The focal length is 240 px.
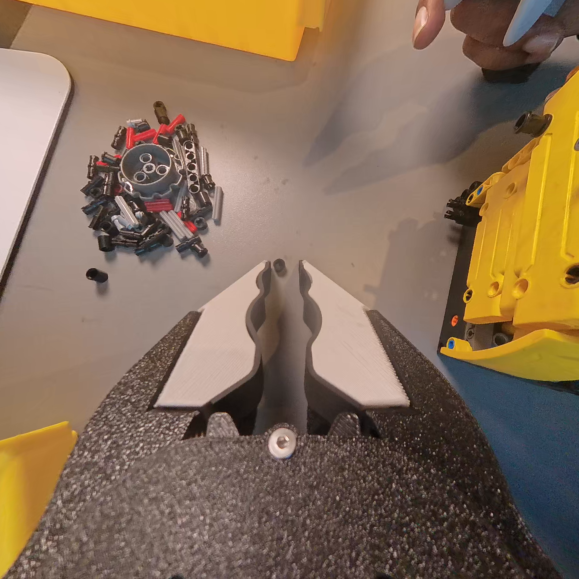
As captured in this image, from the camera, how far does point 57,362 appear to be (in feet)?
0.462

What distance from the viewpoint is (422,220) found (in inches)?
6.44

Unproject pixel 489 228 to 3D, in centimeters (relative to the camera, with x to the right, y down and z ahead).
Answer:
(9.7, -3.0, 11.8)

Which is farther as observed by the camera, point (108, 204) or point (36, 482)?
point (108, 204)

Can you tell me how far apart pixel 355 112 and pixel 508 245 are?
142mm

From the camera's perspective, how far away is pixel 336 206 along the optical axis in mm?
164

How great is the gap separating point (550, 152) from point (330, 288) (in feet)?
0.292

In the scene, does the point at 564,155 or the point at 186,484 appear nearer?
the point at 186,484

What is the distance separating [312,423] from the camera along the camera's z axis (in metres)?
0.137

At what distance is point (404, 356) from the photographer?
77mm

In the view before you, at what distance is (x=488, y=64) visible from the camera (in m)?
0.172

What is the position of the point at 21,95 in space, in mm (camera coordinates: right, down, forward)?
(-187, -135, 170)

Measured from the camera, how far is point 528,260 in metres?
0.079

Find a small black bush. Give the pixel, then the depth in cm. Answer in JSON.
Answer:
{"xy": [278, 264], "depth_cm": 15.6}

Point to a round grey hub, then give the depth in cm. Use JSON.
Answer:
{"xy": [150, 170], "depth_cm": 15.7}

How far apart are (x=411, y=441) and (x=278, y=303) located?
0.105m

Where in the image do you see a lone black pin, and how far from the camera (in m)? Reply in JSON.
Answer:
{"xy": [96, 275], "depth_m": 0.144}

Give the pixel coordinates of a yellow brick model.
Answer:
(514, 250)

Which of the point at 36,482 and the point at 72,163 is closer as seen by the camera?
the point at 36,482

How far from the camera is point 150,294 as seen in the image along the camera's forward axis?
0.492ft

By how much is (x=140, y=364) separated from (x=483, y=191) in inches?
7.07
